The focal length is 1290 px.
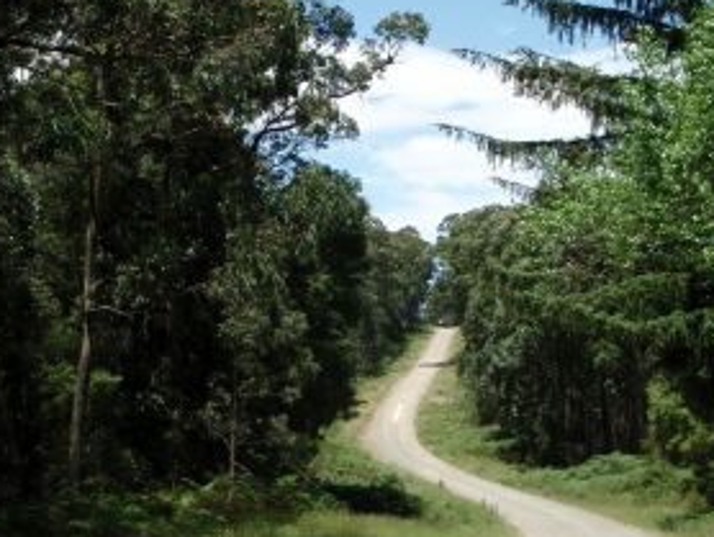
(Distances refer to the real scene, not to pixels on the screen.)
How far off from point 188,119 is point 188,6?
12.0 ft

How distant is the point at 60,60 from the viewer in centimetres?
2083

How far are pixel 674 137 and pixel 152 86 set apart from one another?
8126 millimetres

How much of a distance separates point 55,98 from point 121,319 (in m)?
15.1

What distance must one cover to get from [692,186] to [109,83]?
10372 millimetres

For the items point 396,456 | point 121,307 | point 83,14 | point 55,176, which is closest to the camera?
point 83,14

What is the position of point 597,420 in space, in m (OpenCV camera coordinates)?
(14.72, 9.28, 78.74)

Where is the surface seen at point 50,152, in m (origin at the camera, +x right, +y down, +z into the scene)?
(-4.56, -1.72, 19.49)

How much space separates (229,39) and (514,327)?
5251 cm

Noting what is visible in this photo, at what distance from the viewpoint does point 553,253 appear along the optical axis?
26.4 metres

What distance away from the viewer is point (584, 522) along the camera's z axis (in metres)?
40.1

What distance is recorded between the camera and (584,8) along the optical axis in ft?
87.4

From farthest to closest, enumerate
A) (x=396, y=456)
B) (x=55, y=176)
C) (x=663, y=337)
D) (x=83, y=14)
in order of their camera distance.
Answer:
(x=396, y=456)
(x=55, y=176)
(x=663, y=337)
(x=83, y=14)

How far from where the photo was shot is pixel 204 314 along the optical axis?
36512 mm

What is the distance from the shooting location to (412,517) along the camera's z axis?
32.2 metres

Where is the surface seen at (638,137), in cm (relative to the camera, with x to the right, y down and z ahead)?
(456, -213, 2081)

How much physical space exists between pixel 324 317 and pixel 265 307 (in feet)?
43.9

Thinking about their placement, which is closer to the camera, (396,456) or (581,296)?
(581,296)

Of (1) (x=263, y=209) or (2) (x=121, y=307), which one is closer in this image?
(1) (x=263, y=209)

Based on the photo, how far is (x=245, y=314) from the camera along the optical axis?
36148 millimetres

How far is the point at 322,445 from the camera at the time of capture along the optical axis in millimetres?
62309

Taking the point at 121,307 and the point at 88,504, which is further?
the point at 121,307

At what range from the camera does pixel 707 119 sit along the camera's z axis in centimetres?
1873
